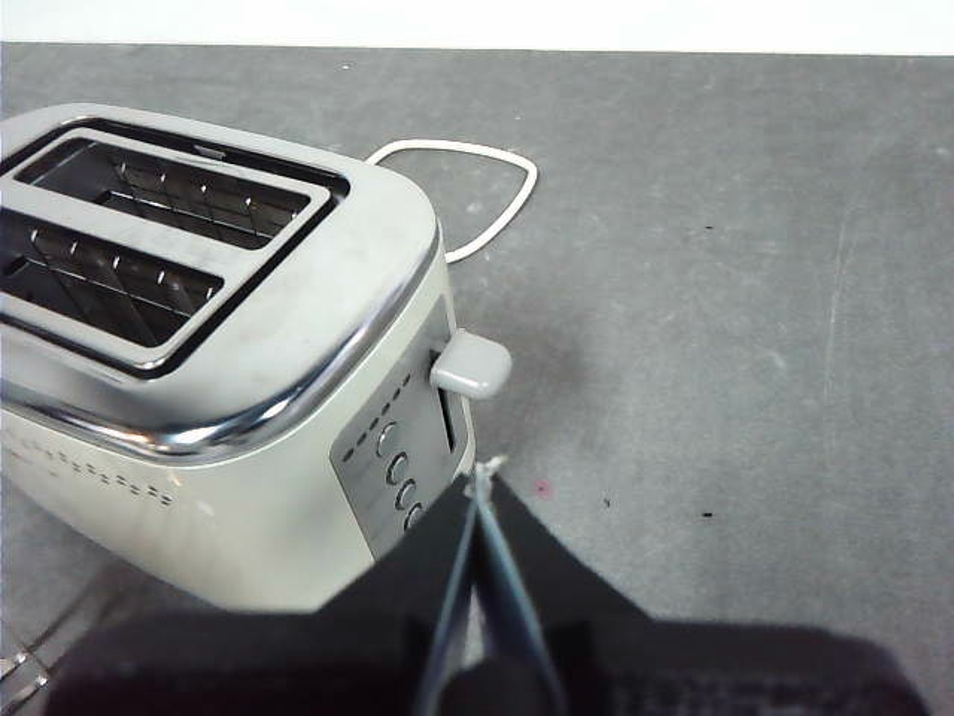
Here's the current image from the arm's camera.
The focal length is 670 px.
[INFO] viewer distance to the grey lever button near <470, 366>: 27.6 cm
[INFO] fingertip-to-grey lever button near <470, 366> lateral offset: 0.7 cm left
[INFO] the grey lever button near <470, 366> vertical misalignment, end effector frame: 3.1 cm down
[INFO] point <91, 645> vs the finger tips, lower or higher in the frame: lower
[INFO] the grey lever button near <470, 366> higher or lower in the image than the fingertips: higher
